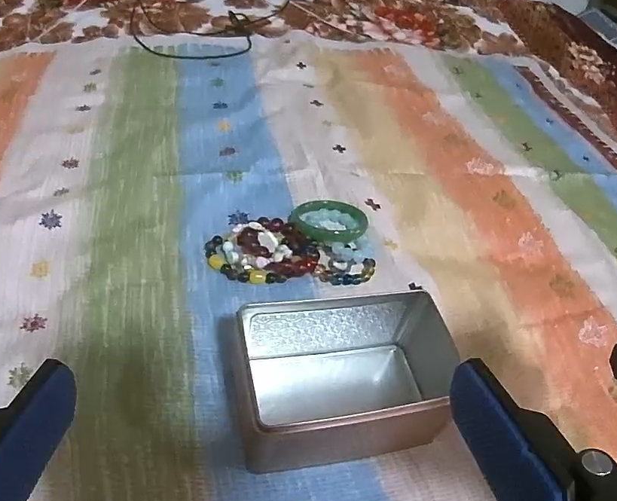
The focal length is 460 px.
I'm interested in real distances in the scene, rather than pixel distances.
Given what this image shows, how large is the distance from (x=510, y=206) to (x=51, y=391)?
1.788ft

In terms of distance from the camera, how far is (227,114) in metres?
0.585

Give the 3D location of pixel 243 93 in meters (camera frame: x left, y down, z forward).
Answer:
(0.090, -0.226, 0.632)

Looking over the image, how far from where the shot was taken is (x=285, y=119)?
593mm

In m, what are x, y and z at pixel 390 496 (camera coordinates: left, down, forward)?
(-0.058, 0.163, 0.274)

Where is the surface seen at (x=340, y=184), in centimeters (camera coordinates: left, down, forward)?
(-3.6, -7.2, 50.5)

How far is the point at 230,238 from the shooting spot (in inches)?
16.97

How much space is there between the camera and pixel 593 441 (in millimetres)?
316

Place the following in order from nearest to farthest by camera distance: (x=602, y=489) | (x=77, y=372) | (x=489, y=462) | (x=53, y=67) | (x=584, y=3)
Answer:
(x=602, y=489)
(x=489, y=462)
(x=77, y=372)
(x=53, y=67)
(x=584, y=3)

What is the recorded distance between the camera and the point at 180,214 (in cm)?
44.3

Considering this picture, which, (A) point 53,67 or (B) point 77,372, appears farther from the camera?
(A) point 53,67

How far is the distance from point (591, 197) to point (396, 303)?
1.506 feet

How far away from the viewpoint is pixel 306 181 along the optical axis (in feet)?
1.645

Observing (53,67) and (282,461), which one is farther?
(53,67)

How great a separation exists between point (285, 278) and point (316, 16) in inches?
26.87

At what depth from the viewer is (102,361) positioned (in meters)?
0.311

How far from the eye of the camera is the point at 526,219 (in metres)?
0.523

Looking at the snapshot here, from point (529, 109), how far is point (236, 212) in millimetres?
629

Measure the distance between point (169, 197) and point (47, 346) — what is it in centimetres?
20.6

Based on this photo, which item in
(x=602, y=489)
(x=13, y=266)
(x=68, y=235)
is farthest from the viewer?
(x=68, y=235)

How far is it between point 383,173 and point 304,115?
14.9 centimetres

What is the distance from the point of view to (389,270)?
42.8 centimetres
